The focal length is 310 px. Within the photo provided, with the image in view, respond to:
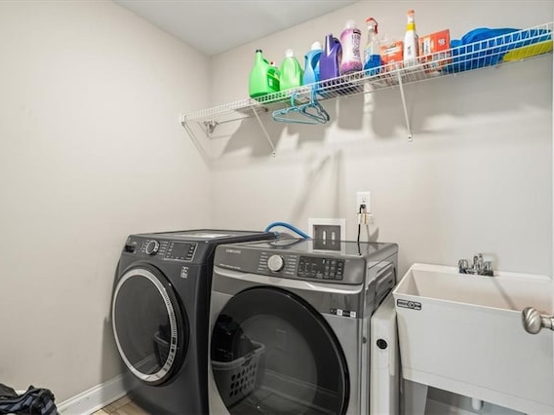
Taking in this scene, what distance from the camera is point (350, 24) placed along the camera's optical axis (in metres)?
1.51

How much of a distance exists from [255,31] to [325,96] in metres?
0.80

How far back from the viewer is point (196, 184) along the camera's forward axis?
2.29 metres

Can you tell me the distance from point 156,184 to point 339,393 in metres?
1.60

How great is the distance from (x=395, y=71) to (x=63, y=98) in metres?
1.63

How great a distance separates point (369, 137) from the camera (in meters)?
1.76

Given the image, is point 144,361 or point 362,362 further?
point 144,361

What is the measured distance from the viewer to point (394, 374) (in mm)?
1101

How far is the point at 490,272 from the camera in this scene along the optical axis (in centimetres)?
138

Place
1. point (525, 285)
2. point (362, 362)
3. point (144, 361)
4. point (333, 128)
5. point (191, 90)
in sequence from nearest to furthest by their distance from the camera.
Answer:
point (362, 362) < point (525, 285) < point (144, 361) < point (333, 128) < point (191, 90)

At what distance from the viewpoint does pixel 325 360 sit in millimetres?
1043

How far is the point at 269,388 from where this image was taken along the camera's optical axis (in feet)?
3.88

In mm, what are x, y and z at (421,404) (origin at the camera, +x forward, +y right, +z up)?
(1246, 577, -789)

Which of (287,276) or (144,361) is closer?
(287,276)

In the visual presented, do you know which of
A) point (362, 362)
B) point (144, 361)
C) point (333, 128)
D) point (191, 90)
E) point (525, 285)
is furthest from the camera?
point (191, 90)

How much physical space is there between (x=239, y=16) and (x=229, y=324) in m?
1.80

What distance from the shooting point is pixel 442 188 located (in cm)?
155

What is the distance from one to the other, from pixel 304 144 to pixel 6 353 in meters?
1.85

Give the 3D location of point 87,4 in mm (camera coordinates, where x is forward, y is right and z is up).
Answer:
(1629, -1027, 1100)

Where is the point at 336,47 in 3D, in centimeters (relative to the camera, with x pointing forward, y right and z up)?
(158, 30, 82)

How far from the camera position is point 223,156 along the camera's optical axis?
2.35 metres

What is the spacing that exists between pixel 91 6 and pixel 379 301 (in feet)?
6.88

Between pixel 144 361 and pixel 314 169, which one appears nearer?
pixel 144 361
